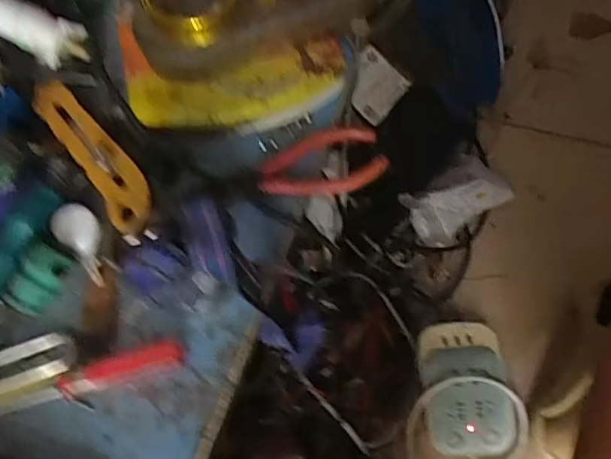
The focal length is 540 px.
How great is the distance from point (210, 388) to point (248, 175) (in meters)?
0.15

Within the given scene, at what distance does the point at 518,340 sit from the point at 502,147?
32.9cm

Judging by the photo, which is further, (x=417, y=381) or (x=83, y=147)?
(x=417, y=381)

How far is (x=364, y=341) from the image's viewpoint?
73.9cm

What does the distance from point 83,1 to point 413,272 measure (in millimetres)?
564

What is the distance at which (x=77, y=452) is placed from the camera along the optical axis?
337 mm

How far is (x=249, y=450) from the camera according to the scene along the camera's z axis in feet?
2.27

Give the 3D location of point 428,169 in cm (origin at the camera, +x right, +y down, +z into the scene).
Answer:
(19.9, -9.6, 87.1)

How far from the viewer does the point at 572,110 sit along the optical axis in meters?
1.01

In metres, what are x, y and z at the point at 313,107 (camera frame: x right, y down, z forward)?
(0.007, -0.093, 0.416)

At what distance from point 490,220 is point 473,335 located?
201 mm

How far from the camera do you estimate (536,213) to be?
91.1cm

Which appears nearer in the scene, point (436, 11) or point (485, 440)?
point (485, 440)

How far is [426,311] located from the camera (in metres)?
0.81

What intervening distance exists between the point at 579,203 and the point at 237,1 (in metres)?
0.75

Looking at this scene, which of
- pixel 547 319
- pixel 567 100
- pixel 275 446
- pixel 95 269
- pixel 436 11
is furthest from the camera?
pixel 567 100

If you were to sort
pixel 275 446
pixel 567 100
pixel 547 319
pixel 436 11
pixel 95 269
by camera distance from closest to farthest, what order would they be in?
pixel 95 269 → pixel 275 446 → pixel 547 319 → pixel 436 11 → pixel 567 100

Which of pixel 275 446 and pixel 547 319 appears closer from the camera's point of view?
pixel 275 446

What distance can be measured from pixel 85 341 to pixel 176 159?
0.14 m

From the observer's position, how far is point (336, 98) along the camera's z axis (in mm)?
414

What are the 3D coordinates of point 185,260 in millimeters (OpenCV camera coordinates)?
(-65, 17, 297)

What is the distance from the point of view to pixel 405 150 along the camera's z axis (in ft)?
2.81

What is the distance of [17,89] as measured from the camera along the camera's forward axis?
0.41 metres
